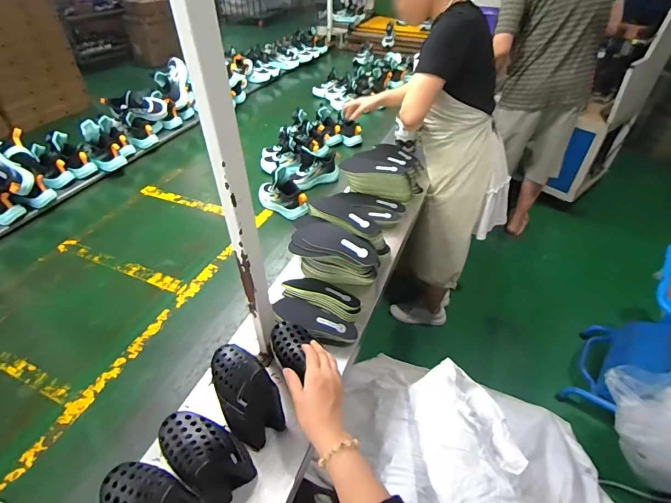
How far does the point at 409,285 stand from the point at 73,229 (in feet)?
4.119

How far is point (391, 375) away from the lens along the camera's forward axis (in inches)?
43.69

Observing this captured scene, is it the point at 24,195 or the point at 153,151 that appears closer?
the point at 24,195

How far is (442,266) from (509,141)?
0.914 meters

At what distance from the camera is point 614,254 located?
176.7cm

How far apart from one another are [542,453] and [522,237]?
1.405m

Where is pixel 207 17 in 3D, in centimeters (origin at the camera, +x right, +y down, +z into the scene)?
(-12.3, -22.4, 36.1)

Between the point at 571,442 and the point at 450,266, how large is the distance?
585mm

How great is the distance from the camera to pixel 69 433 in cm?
63.2

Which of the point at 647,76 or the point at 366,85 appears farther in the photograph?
the point at 647,76

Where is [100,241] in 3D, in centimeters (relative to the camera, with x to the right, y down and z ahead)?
(-63.6, -2.7, 101.7)

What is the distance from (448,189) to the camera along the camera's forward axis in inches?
46.91

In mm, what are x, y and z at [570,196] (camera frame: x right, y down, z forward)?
(1311, -307, 2096)

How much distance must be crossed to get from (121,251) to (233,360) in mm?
579

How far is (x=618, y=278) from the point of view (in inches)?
67.25

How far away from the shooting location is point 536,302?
6.112ft

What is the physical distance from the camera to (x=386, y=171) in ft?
3.579

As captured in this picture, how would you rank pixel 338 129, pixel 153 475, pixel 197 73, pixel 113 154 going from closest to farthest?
pixel 197 73 < pixel 153 475 < pixel 113 154 < pixel 338 129

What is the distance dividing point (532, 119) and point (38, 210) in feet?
6.240

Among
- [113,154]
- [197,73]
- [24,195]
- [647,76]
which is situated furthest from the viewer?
[647,76]

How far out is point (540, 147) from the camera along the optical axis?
5.873 ft

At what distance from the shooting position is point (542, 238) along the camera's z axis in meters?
2.017

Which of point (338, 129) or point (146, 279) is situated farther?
point (338, 129)
